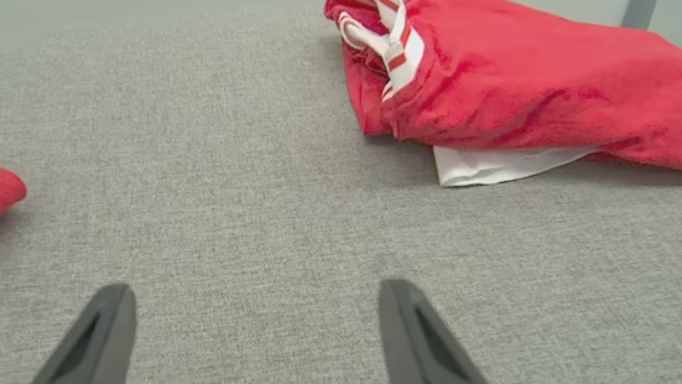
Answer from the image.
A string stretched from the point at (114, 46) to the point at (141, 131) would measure 12 centimetres.
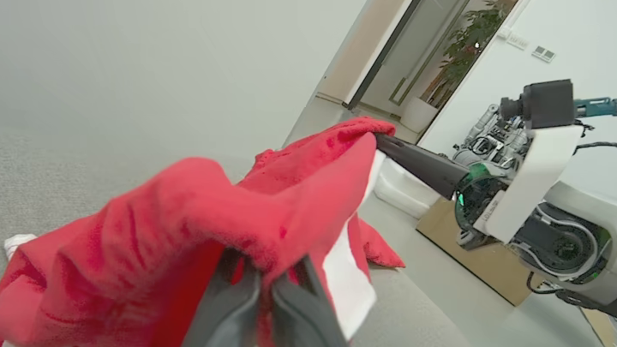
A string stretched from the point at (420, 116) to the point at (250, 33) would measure 450 centimetres.
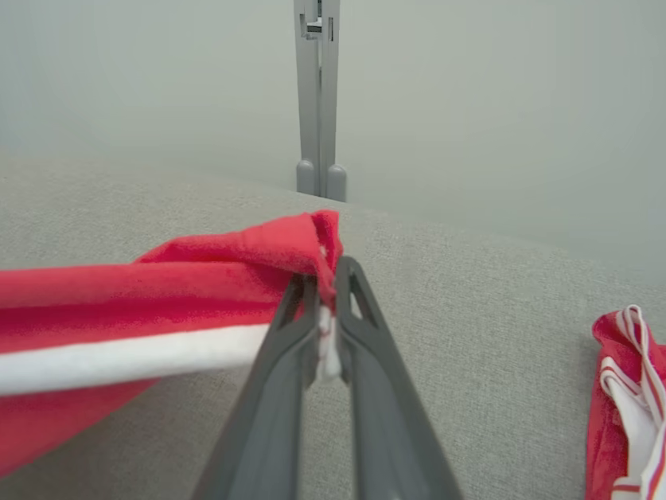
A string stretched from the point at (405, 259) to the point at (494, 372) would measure 13 centimetres.
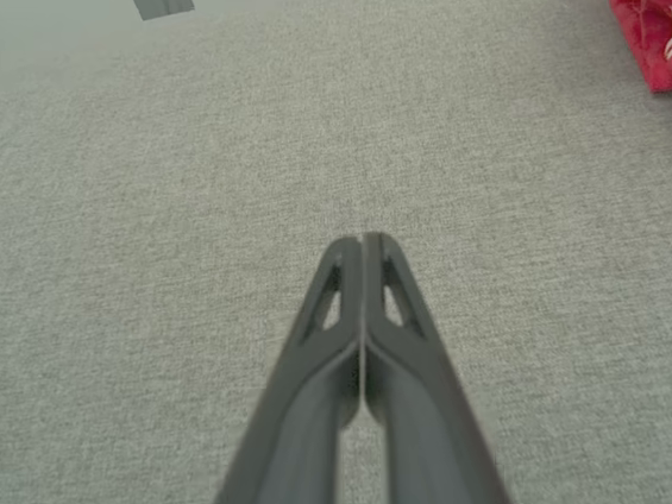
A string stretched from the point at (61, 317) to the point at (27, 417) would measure 4 centimetres.
